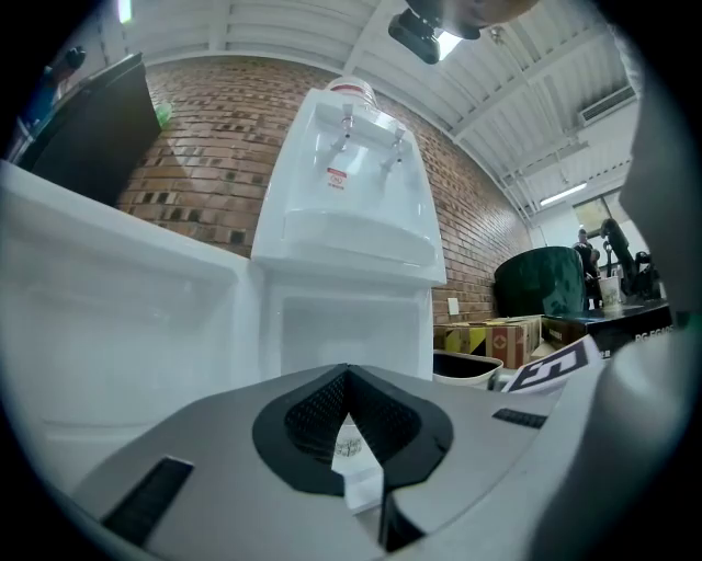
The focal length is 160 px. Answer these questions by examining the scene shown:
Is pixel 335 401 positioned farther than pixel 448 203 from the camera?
No

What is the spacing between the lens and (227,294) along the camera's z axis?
139 mm

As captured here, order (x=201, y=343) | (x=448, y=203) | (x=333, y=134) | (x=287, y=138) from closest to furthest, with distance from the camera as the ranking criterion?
(x=201, y=343)
(x=287, y=138)
(x=333, y=134)
(x=448, y=203)

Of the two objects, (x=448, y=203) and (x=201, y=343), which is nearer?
(x=201, y=343)

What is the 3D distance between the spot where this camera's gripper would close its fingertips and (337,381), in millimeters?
28

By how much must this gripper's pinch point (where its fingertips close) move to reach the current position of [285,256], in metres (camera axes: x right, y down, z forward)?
(-0.074, -0.074, 0.051)

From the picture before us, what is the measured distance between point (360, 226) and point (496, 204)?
2.63 meters

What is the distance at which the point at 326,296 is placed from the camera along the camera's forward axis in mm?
213

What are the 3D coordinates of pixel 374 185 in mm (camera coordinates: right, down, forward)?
(43, -170, 281)

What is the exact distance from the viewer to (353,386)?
0.303 feet

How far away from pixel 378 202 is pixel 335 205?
0.09 metres

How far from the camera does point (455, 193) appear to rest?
1125mm

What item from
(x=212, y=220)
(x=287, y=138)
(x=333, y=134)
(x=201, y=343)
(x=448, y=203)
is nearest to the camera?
(x=201, y=343)

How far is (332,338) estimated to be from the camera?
0.21 m

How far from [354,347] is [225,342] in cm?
15.9

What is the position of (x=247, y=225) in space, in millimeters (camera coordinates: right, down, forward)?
(-336, -170, 473)

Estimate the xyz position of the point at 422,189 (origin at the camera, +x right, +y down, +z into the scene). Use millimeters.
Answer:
(149, -185, 305)

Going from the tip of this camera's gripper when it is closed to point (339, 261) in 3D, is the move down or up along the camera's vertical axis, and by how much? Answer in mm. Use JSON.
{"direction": "up", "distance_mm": 71}

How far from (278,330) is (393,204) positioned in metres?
0.28

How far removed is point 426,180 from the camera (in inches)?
12.44

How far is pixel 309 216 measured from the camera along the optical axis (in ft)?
0.55

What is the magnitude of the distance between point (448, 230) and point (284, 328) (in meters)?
1.08

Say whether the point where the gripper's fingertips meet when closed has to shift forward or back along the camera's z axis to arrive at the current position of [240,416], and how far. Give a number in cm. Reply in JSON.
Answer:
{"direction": "back", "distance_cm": 6.7}

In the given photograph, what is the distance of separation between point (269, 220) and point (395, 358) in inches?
10.27

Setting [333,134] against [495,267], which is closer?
[333,134]

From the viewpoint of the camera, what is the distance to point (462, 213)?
3.586 feet

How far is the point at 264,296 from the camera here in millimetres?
172
